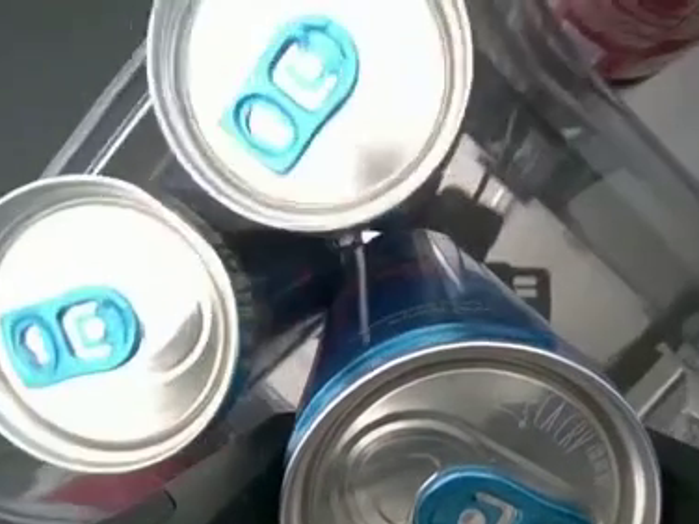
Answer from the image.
In a photo editor, should I drag the blue can at (471, 502) left or right to bring it horizontally closer to the pinkish-red can at (636, 34)?
Right

Suppose you stand behind the camera facing the same way. Which shoulder, left or right, is the pinkish-red can at (636, 34) farther from?
Left

A puck slides from the blue can at (471, 502) horizontally toward the left border of the image. Will it go over the image's central vertical line?
Yes

